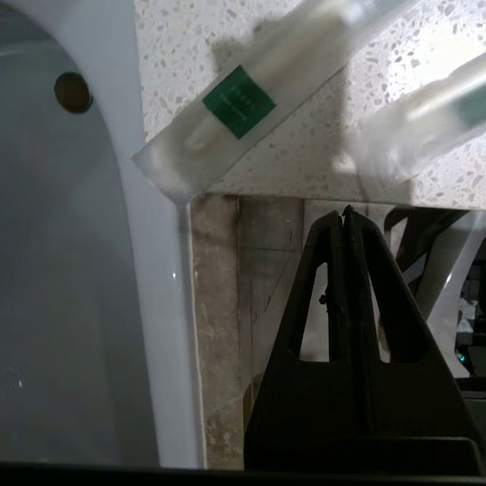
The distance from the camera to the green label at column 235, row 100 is 0.230 m.
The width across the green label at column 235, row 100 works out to 0.027 m.
